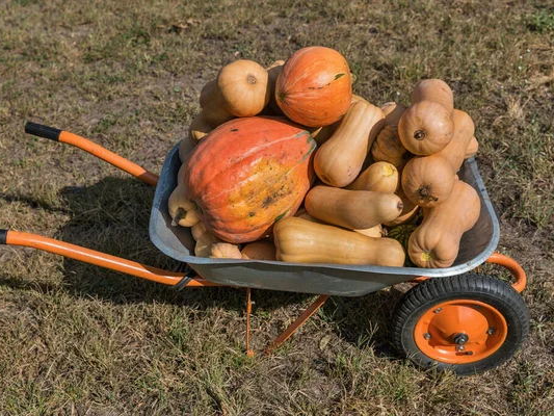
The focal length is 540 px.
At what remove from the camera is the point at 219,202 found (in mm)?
2242

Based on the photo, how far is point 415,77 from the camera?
15.5 feet

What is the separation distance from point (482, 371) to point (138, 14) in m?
5.22

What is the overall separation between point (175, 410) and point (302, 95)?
1.62 metres

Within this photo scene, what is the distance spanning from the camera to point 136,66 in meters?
5.27

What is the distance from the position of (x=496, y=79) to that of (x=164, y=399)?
12.6ft

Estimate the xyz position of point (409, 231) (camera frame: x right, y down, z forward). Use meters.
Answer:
(0.61, 0.11, 2.51)

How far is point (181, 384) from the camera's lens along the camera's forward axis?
269cm

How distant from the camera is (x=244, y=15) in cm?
593

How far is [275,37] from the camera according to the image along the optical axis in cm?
559

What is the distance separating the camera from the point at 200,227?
2.56 metres

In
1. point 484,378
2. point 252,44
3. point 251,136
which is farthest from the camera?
point 252,44

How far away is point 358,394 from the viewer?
2.64 meters

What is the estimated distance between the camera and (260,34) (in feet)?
18.6

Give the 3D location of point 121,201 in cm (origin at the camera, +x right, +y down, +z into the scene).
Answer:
(-111, -5, 382)

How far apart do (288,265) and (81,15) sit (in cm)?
535

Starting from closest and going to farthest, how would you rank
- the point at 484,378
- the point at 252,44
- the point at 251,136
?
the point at 251,136, the point at 484,378, the point at 252,44

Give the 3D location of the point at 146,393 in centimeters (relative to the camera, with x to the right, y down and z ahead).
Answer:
(-65, 92, 268)

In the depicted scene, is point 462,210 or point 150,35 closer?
point 462,210

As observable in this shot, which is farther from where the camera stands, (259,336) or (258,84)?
(259,336)

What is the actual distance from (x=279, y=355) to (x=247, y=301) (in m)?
0.40

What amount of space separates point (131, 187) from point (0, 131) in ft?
4.98

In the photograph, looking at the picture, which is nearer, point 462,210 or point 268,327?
point 462,210
